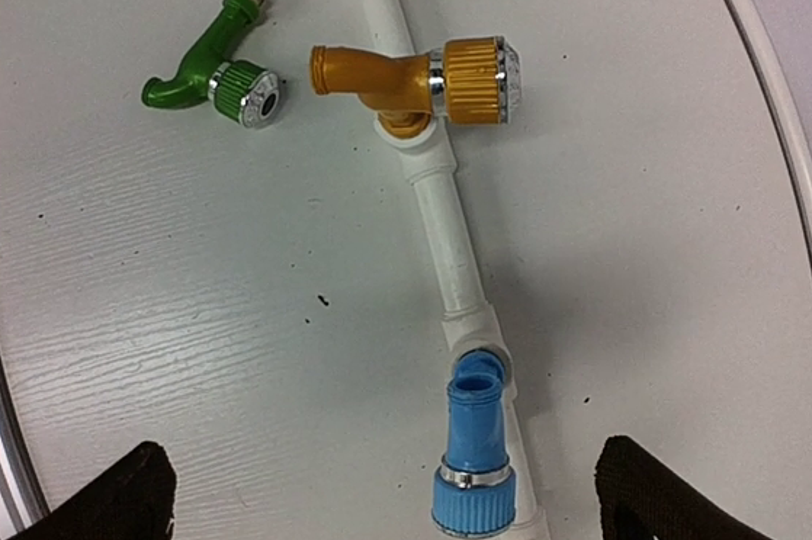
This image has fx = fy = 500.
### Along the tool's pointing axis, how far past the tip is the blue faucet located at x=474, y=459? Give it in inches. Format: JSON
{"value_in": 2.5}

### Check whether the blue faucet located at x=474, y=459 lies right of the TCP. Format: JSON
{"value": true}

